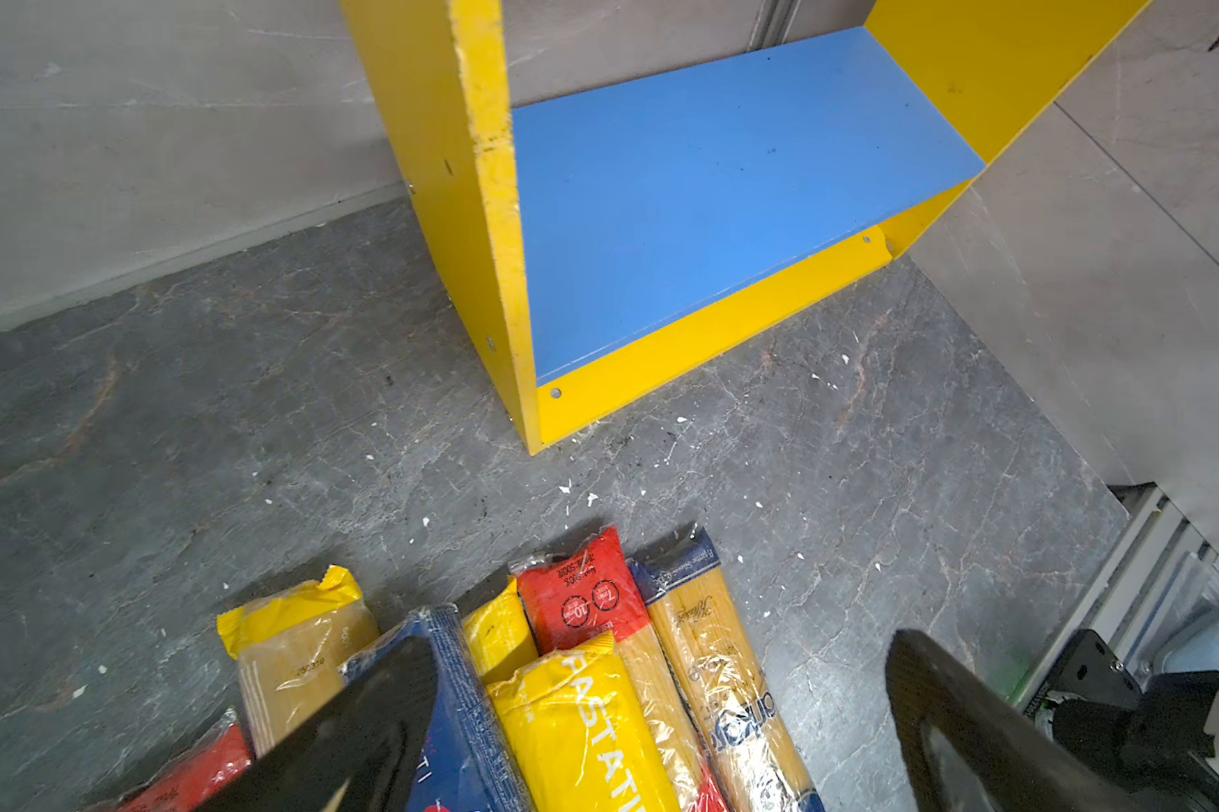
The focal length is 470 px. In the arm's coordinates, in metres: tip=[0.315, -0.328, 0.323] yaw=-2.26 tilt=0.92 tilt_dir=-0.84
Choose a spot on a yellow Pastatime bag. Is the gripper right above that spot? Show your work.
Yellow Pastatime bag: pixel (569, 709)
Going straight down, the gripper lands at: (586, 640)
Error right in the picture ≈ -0.009 m
Error up in the picture ≈ -0.038 m
Picture right, in the arm's axes = (cos(yaw), sin(yaw)) = (cos(-2.26), sin(-2.26)) = (-0.636, -0.772)
Picture up, in the arm's axes = (-sin(yaw), cos(yaw)) = (0.772, -0.636)
Move = error right × picture right + error up × picture up = -0.009 × (-0.636, -0.772) + (-0.038) × (0.772, -0.636) = (-0.024, 0.031) m
Target = tip + move = (0.315, -0.328) + (-0.024, 0.031) = (0.291, -0.297) m
Distance to move = √((-0.024)² + 0.031²) = 0.039 m
Lined up (within 0.02 m)? 0.039 ≥ 0.02, so no
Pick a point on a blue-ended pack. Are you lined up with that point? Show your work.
Blue-ended pack: pixel (471, 790)
Going straight down, the gripper lands at: (586, 640)
Error right in the picture ≈ -0.062 m
Error up in the picture ≈ -0.073 m
Picture right, in the arm's axes = (cos(yaw), sin(yaw)) = (cos(-2.26), sin(-2.26)) = (-0.636, -0.772)
Picture up, in the arm's axes = (-sin(yaw), cos(yaw)) = (0.772, -0.636)
Move = error right × picture right + error up × picture up = -0.062 × (-0.636, -0.772) + (-0.073) × (0.772, -0.636) = (-0.017, 0.094) m
Target = tip + move = (0.315, -0.328) + (-0.017, 0.094) = (0.298, -0.234) m
Distance to move = √((-0.017)² + 0.094²) = 0.096 m
Lined up (within 0.02 m)? 0.096 ≥ 0.02, so no
